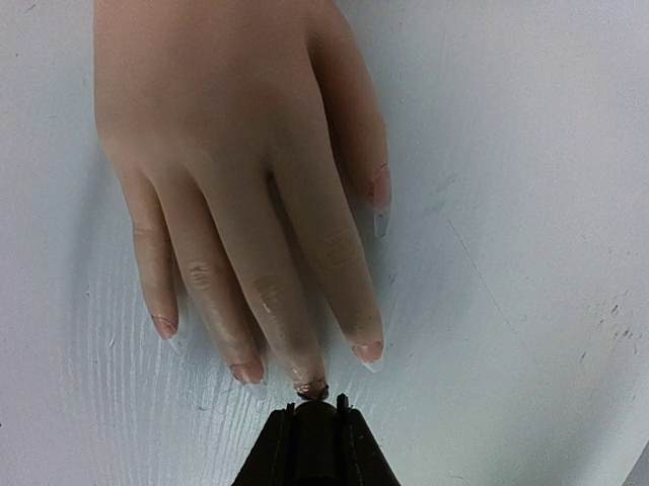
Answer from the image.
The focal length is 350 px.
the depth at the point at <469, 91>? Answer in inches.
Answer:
4.8 inches.
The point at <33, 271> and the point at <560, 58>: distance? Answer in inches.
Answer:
10.1 inches.
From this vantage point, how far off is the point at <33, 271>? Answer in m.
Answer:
0.111 meters.
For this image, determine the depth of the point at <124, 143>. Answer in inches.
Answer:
3.4 inches.
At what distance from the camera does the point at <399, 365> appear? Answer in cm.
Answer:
13.1 centimeters.
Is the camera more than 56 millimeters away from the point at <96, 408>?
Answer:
Yep.
